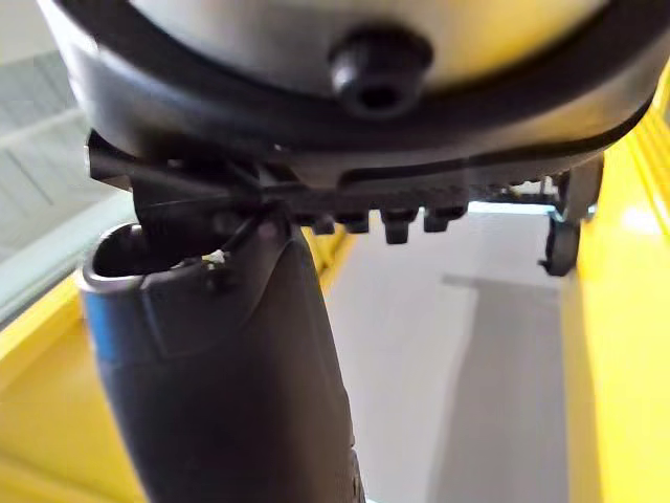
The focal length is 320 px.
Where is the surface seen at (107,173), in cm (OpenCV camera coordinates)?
(-4.9, -1.7, 6.5)

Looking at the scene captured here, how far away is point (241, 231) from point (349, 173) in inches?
0.98

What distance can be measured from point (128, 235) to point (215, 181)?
2.5cm

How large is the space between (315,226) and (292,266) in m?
0.025

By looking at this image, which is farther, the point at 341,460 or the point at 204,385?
the point at 341,460

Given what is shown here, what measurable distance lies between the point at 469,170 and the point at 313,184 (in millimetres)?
33

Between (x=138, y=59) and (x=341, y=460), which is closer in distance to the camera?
(x=138, y=59)

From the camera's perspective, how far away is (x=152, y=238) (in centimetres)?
6.8

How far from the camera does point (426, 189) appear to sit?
7.2 centimetres

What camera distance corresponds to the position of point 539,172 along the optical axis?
68 mm

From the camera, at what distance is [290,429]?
0.201 ft

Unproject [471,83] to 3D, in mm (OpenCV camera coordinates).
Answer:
(22, -29, 54)

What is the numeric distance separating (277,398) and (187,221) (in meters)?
0.041

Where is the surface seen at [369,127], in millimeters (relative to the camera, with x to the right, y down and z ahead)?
(5, -24, 58)

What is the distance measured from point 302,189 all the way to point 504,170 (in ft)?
0.144

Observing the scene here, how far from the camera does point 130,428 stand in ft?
0.180

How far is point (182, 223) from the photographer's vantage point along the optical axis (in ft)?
0.221

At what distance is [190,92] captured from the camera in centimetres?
5.3

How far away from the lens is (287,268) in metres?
0.068

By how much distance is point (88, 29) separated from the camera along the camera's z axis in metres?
0.048
